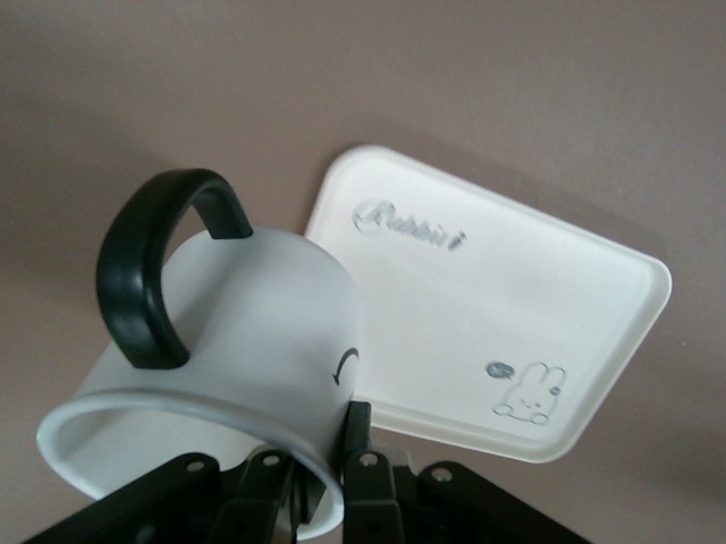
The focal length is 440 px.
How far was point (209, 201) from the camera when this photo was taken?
0.437 feet

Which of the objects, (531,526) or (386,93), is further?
(386,93)

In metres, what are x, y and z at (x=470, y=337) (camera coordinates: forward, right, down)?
(0.374, 0.088, 0.051)

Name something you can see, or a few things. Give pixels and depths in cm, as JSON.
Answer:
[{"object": "cream tray", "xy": [454, 306], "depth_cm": 36.1}, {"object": "cup", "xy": [250, 329], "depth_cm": 12.8}]

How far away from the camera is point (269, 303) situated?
137 mm

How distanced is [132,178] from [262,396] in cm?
24.3

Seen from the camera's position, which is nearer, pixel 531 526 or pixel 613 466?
pixel 531 526

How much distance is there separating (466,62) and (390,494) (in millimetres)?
284

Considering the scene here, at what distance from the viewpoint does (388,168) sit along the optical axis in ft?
1.021

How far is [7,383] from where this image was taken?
13.32 inches

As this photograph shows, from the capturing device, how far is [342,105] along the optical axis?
29.7cm

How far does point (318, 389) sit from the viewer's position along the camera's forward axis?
13.1 cm

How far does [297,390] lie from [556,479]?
42.6cm

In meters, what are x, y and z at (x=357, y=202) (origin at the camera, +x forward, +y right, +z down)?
(0.319, -0.006, -0.054)

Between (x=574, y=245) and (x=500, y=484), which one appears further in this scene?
(x=500, y=484)

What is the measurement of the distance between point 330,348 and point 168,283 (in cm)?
5.6

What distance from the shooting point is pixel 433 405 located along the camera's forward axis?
1.300ft

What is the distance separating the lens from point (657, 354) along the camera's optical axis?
0.405 meters
